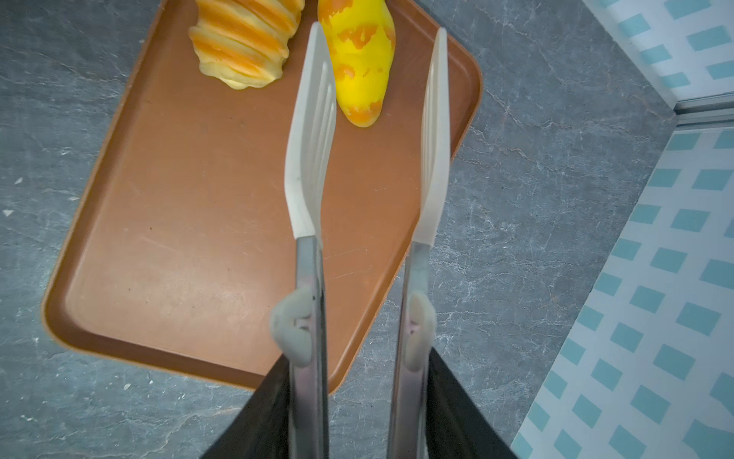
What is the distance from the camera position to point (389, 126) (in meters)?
0.258

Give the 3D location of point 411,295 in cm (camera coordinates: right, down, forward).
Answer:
(1.6, 2.2, 8.0)

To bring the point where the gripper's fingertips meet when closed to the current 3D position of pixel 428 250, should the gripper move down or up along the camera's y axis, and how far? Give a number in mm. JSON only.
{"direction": "up", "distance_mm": 41}

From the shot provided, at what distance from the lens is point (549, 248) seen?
358 millimetres

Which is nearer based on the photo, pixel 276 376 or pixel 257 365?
pixel 276 376

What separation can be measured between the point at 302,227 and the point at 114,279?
233 millimetres

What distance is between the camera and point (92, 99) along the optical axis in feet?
0.641

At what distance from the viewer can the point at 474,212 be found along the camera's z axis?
12.25 inches

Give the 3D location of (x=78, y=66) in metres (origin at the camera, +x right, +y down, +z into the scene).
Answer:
(-0.209, -0.106, 0.190)

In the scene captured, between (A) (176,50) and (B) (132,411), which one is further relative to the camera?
(B) (132,411)

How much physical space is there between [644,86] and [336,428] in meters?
0.585

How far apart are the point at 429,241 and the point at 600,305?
51.6 centimetres

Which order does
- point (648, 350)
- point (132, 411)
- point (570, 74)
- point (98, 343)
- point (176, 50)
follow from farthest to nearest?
point (648, 350), point (570, 74), point (132, 411), point (98, 343), point (176, 50)

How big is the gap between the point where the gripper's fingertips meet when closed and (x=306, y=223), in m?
0.053

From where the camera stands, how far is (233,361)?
0.261 m

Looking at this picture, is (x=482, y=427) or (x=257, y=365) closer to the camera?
(x=482, y=427)

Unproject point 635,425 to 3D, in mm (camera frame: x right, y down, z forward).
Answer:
(368, 257, 344)

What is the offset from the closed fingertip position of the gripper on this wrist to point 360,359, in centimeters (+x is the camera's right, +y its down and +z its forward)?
(0.1, 10.5, 21.2)

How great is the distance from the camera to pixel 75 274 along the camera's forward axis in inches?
8.28

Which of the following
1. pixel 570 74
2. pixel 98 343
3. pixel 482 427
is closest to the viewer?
pixel 482 427

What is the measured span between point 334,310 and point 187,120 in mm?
214

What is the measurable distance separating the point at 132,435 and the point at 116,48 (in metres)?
0.326

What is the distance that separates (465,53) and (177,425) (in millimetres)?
457

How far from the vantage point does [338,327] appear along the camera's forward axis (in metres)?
0.285

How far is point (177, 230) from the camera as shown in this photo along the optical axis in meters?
0.224

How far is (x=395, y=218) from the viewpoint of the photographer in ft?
0.915

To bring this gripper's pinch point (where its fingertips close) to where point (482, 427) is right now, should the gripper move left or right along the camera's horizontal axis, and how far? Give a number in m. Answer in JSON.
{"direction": "right", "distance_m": 0.030}
